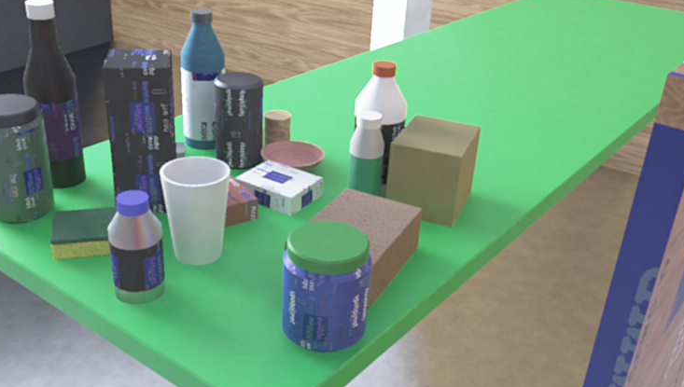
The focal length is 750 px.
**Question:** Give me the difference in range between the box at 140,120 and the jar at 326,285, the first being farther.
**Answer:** Close to 20.0 cm.

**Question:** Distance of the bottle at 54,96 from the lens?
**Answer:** It's 90.5 cm away.

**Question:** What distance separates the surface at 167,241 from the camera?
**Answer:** Maybe 86.0 cm.

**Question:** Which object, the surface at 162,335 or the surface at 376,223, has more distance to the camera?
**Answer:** It would be the surface at 376,223.

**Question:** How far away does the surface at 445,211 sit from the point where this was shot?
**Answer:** Approximately 92.1 cm.

